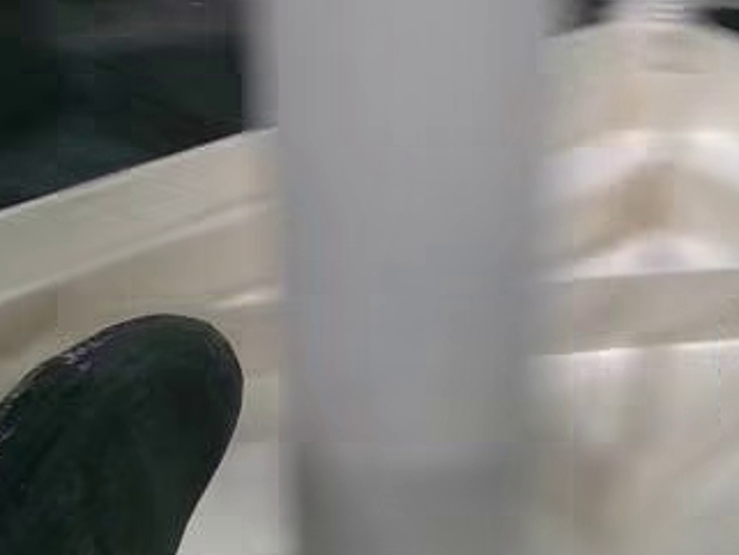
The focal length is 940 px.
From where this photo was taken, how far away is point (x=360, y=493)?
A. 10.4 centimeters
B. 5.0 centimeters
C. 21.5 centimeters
A
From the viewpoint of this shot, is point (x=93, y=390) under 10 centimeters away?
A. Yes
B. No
A
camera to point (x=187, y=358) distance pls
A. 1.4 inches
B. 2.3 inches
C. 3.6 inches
C
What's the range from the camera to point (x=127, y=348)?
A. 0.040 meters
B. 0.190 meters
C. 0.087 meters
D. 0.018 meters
C
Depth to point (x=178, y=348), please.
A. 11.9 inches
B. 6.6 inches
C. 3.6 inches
C
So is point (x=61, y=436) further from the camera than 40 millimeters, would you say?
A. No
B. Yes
B
